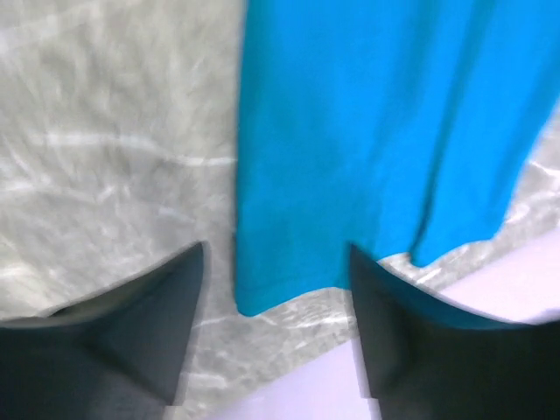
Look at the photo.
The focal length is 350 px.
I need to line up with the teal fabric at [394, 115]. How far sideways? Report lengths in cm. Right 6.8 cm
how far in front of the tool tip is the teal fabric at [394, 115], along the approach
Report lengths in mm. 90 mm
